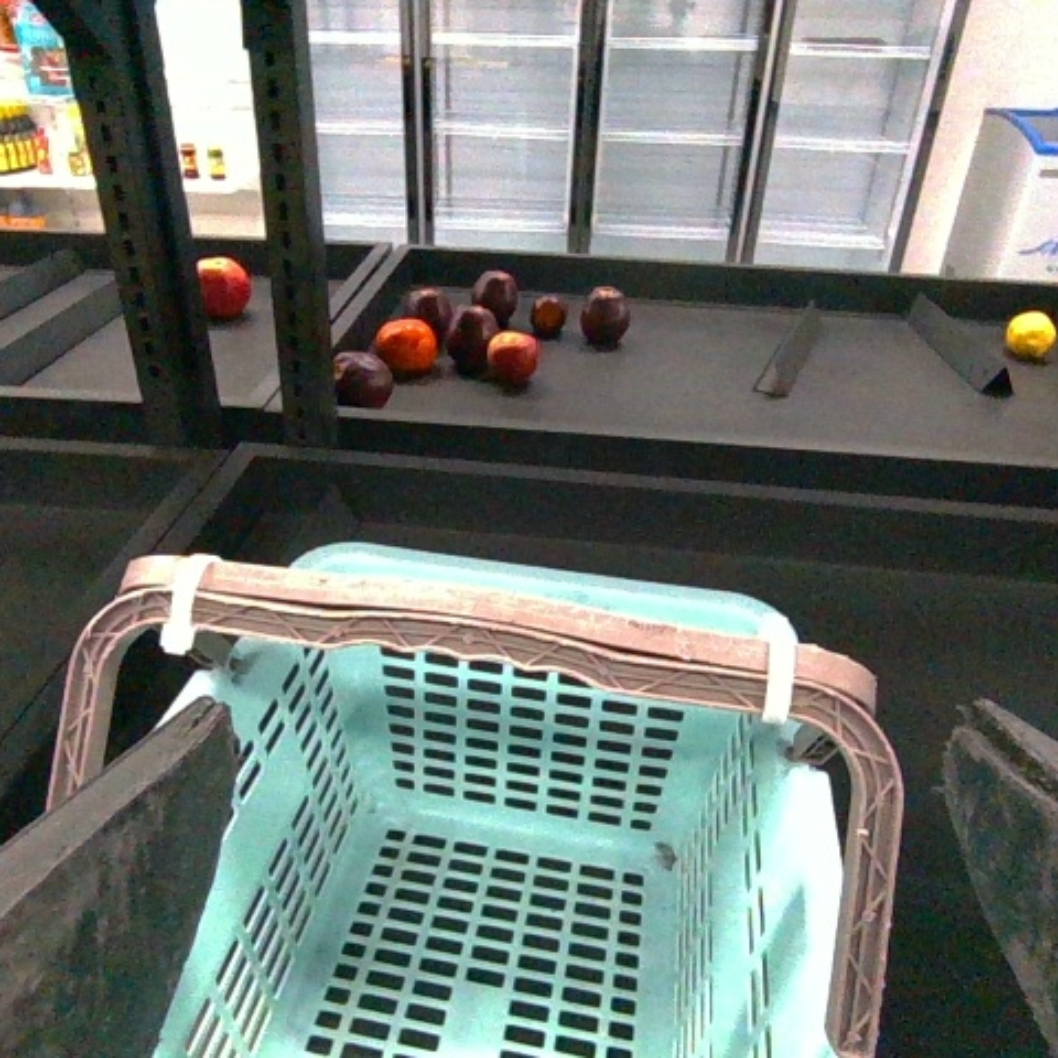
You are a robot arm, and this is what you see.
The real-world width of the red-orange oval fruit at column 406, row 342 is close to 9.7 centimetres.
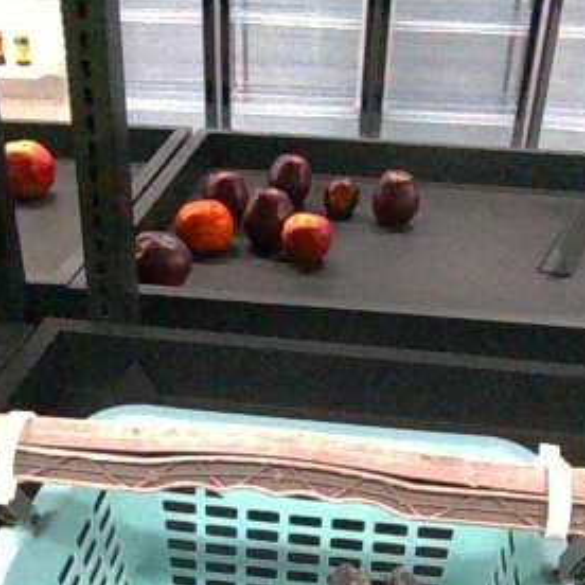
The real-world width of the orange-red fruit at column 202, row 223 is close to 9.3 centimetres.
